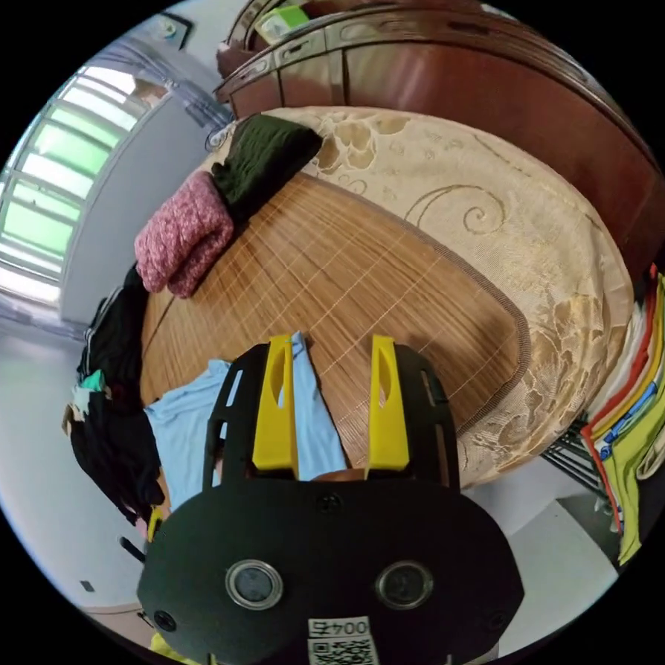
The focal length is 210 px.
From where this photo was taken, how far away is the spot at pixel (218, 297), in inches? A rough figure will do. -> 19 in
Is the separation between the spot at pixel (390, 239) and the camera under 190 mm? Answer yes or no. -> no
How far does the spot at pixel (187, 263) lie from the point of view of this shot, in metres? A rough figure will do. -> 0.46 m
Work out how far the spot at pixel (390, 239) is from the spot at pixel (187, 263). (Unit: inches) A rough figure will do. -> 20 in
